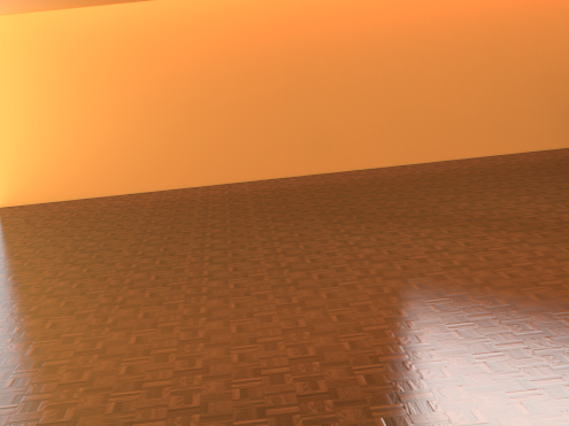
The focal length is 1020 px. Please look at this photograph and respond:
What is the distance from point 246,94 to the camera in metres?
9.36

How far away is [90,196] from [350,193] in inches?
107

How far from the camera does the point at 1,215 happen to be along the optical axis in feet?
28.8

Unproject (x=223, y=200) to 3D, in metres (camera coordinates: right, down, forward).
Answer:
(-0.50, -0.10, 8.32)

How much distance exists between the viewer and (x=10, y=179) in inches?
367

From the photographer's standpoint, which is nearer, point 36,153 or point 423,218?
point 423,218

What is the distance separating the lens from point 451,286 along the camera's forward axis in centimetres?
463

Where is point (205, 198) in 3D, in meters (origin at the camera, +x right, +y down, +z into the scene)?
(-0.67, -0.13, 8.58)

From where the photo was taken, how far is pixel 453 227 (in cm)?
607

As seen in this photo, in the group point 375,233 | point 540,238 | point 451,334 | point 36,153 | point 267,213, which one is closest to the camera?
point 451,334

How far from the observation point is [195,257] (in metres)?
5.93

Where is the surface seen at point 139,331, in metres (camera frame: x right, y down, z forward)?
(-0.62, 0.51, 4.37)

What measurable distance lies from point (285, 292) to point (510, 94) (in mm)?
5341

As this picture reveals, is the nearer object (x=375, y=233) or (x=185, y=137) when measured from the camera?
(x=375, y=233)

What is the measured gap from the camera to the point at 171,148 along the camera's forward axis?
30.8 feet

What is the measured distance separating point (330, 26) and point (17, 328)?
5454mm

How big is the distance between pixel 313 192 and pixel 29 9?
2.80 metres

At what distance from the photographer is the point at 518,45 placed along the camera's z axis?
9.45m

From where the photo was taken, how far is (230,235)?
6.56 m

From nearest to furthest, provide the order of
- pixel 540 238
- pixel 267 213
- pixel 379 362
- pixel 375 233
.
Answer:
1. pixel 379 362
2. pixel 540 238
3. pixel 375 233
4. pixel 267 213

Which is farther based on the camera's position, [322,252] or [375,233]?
[375,233]

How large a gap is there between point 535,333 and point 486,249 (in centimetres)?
160

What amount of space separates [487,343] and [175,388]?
3.71ft
